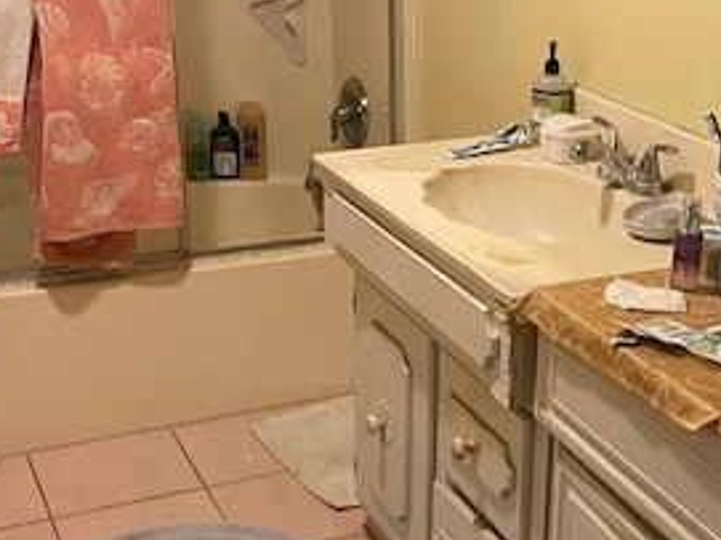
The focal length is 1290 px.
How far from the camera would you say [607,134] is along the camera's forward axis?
2.20m

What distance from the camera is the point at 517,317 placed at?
165cm

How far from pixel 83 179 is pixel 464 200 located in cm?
93

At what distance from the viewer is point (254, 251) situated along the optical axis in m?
3.06

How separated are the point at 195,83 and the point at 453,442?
169cm

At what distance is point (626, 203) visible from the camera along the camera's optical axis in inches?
80.9

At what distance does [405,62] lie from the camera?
3000 mm

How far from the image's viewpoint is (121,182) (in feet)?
9.22

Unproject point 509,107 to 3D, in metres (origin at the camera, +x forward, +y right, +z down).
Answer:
(2.61, 0.30, -0.33)

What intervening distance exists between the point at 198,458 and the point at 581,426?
4.79 feet

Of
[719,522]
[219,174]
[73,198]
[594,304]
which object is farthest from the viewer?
[219,174]

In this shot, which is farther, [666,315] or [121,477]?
[121,477]

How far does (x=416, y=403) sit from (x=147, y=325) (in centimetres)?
102

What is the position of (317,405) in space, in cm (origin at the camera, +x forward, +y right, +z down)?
(312, -10, 33)

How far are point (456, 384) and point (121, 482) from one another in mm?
1091

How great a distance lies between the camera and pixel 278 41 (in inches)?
134

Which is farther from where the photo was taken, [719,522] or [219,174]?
[219,174]

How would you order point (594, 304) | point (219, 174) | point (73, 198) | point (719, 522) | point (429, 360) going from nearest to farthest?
point (719, 522) < point (594, 304) < point (429, 360) < point (73, 198) < point (219, 174)

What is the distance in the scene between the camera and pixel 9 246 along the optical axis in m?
2.88

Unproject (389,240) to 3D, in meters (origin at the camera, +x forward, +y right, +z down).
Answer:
(2.05, 0.05, -0.05)

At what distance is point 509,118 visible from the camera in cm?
262

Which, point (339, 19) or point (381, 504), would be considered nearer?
point (381, 504)

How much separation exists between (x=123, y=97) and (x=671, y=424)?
1696 millimetres
